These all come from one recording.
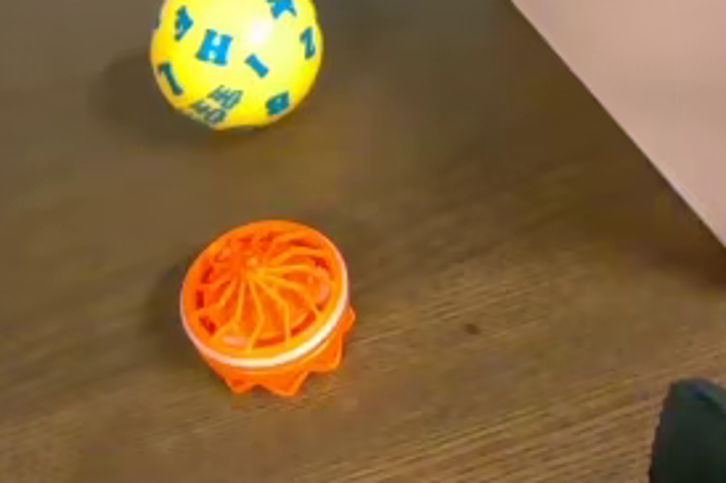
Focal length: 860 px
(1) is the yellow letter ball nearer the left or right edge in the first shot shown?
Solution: left
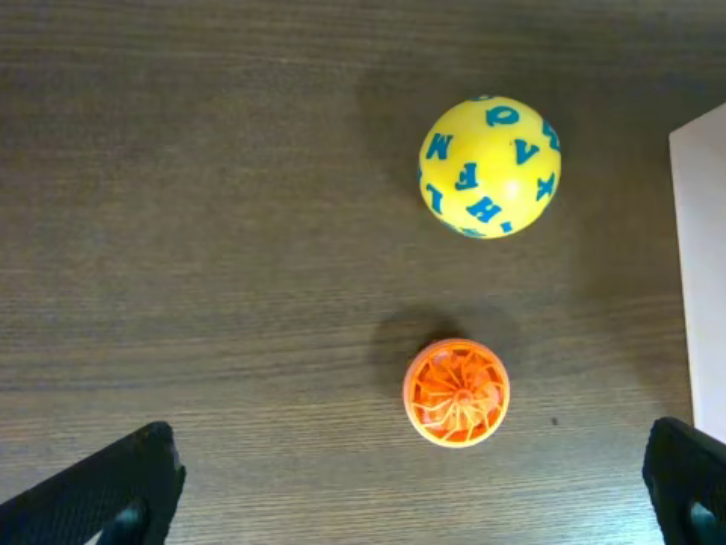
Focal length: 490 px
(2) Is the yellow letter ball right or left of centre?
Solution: right
